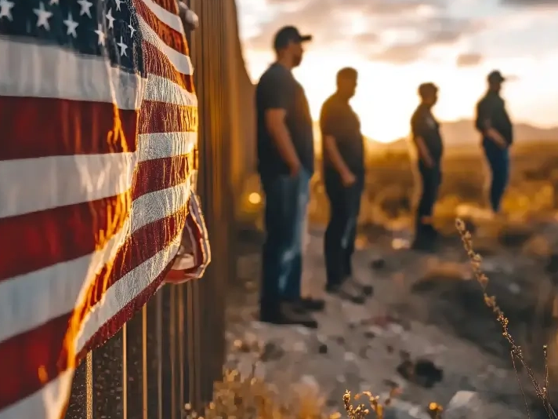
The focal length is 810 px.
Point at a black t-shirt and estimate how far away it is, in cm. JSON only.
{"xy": [295, 120], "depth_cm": 487.2}
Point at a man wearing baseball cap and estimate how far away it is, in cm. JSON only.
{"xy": [284, 181], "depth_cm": 493.5}
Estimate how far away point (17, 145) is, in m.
1.826
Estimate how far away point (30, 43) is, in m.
1.831
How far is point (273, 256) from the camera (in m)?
5.034
